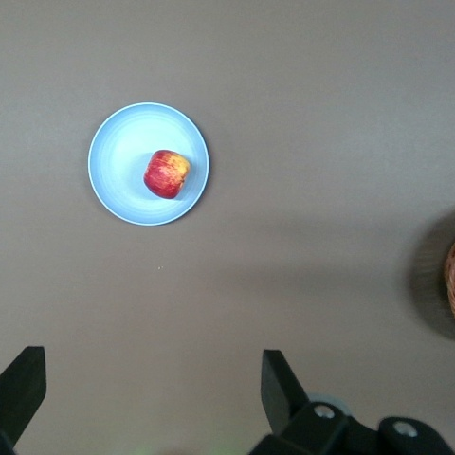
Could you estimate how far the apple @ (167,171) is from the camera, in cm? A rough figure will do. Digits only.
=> 55
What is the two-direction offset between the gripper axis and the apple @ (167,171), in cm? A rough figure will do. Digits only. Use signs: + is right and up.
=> -1, 12
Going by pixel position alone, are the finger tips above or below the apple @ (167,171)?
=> below
